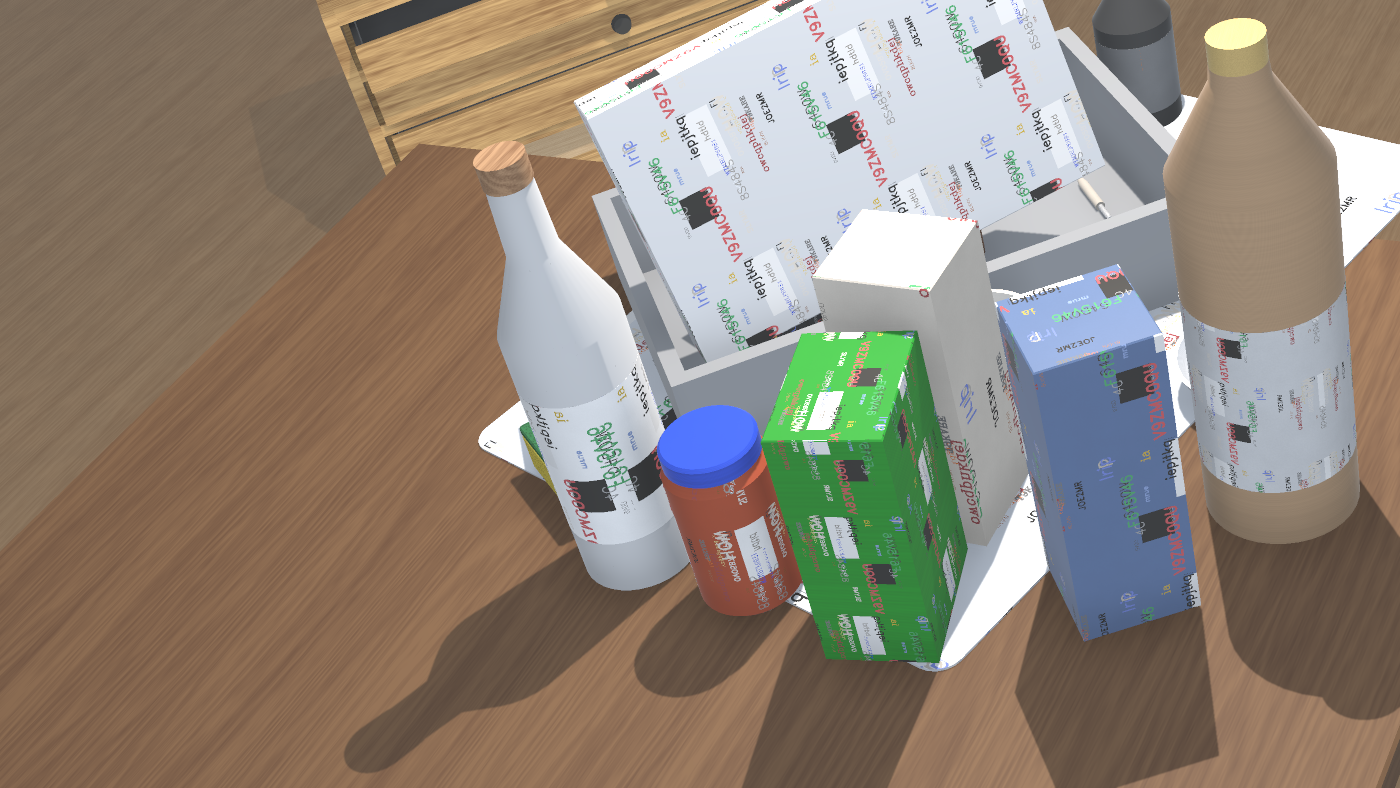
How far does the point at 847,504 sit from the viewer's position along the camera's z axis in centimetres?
109.5

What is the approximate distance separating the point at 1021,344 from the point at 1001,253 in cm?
40.9

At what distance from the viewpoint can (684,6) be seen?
2.762 meters

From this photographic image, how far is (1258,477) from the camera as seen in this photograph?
3.739ft

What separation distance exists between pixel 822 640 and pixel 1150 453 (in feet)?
0.737

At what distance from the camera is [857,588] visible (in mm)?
1136

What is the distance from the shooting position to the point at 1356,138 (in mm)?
1453

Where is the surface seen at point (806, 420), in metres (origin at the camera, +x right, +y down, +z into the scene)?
(0.057, 0.014, 1.086)

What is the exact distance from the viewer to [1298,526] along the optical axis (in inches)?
45.55

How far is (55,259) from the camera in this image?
10.735 ft

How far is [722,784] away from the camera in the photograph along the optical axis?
1131mm

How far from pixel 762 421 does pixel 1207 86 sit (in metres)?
0.409

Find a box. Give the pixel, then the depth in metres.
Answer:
(1101, 449), 1.063 metres

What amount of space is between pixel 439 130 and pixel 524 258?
5.449 ft

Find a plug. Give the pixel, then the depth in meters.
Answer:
(1093, 197), 1.460 meters

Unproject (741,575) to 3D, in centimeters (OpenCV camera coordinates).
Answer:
(2.4, 10.7, 119.9)

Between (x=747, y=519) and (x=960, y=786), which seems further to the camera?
(x=747, y=519)

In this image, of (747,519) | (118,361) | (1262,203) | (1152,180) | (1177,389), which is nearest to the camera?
(1262,203)

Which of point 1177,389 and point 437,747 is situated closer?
point 437,747
